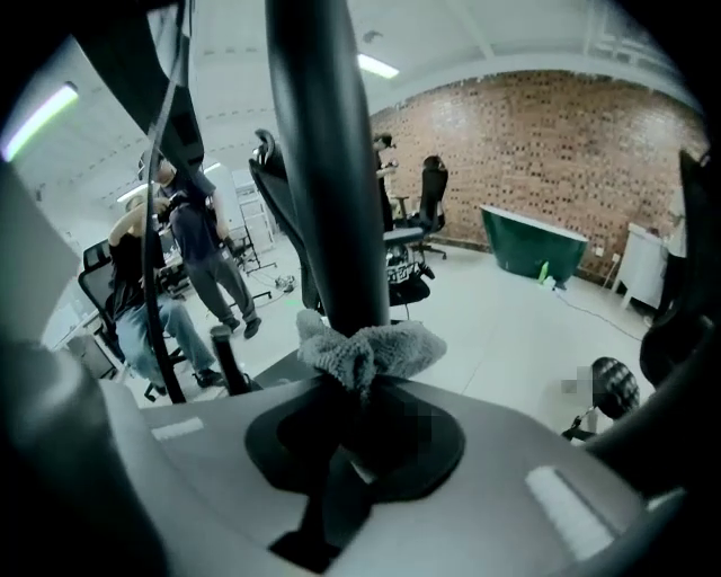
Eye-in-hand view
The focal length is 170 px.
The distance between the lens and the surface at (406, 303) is 0.69 m.
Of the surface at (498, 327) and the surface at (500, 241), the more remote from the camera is the surface at (500, 241).
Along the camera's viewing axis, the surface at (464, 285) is 1.51 m out.
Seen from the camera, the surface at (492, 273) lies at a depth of 1.62 m.
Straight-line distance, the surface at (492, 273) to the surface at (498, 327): 0.92 m.
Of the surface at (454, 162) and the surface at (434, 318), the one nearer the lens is the surface at (434, 318).
